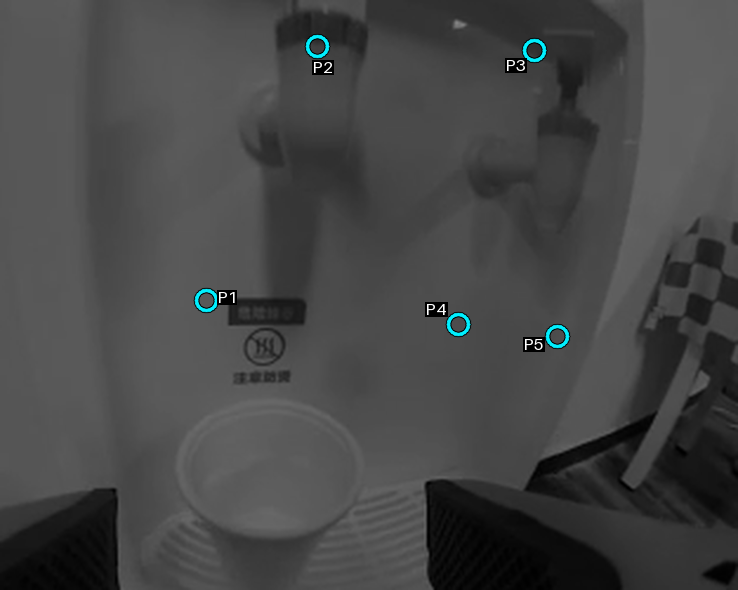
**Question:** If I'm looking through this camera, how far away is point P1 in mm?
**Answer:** It's roughly 124 mm from the lens.

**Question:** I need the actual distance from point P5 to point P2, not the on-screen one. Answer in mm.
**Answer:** approx 216 mm

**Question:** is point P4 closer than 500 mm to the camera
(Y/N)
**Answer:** Y.

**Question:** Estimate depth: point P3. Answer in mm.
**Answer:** Roughly 158 mm.

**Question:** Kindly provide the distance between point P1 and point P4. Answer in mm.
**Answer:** They're about 128 mm apart.

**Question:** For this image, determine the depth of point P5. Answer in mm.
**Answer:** It's 225 mm away.

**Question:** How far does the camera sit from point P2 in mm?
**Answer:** Estimated at 73 mm.

